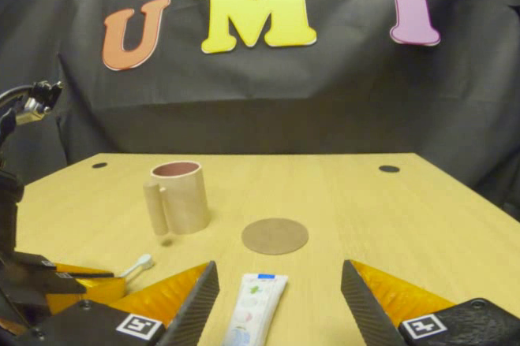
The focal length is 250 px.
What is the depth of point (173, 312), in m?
0.08
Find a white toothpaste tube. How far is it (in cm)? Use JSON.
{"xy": [262, 286], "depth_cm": 20.5}
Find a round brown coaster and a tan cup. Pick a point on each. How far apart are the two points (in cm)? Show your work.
Round brown coaster: pixel (272, 235), depth ≈ 31.2 cm
Tan cup: pixel (174, 187), depth ≈ 28.7 cm
Difference in the image plane ≈ 14.0 cm
Depth difference = 31.2 - 28.7 = 2.5 cm
Total distance = sqrt(difference in the image plane^2 + depth difference^2) = sqrt(14.0^2 + 2.5^2) = 14.2 cm
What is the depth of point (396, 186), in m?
0.45
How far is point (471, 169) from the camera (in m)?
0.60
